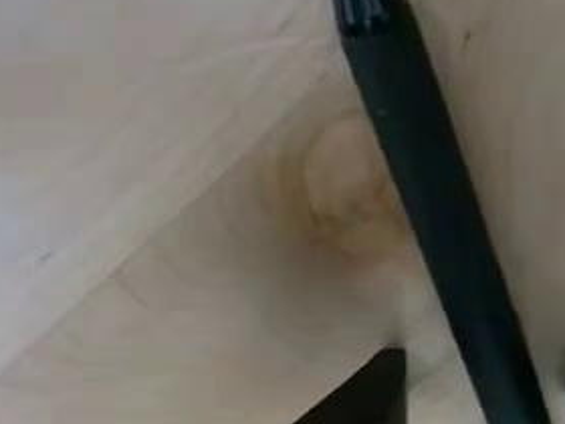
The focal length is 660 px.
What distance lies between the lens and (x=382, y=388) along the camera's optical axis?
0.279ft

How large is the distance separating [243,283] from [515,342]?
42mm

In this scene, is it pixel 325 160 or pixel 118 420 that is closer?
pixel 325 160

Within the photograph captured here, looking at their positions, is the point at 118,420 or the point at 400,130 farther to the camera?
the point at 118,420

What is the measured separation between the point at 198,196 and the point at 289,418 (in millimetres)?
41

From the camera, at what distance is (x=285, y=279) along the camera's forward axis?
0.325ft

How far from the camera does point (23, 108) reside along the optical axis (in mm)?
100

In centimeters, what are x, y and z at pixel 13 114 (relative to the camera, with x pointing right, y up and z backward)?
(-3.6, 1.3, -10.0)

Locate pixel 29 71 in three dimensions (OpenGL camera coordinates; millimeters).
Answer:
(-33, 19, -97)

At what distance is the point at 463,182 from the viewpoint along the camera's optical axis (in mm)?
84

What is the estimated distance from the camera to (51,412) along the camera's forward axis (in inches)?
4.77

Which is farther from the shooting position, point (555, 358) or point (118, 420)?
point (118, 420)

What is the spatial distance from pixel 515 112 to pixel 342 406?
43 mm

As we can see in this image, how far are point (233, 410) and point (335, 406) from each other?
38 millimetres

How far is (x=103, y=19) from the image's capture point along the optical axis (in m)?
0.092

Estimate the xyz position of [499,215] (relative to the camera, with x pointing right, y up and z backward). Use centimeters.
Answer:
(3.0, 0.0, -8.6)

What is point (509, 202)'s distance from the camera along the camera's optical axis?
0.085 meters

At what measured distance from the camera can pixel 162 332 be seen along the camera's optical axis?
4.28 inches

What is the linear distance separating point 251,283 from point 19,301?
39 millimetres

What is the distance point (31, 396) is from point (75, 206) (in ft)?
0.128

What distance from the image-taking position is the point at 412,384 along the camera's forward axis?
0.100 m
